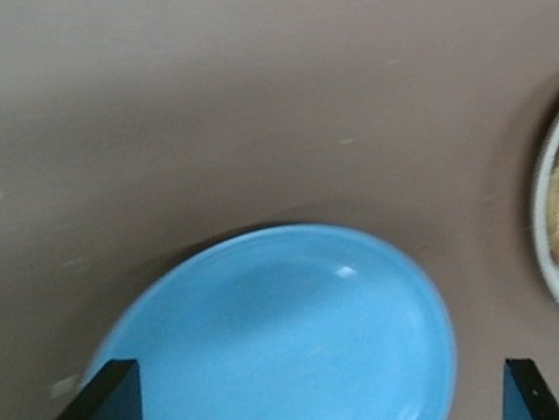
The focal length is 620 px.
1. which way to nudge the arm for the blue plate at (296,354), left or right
Easy: left.
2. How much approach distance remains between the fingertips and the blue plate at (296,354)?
Something like 6.9 in.
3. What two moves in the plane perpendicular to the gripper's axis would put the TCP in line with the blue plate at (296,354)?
Go 1.1 in to the left and 2.9 in down.
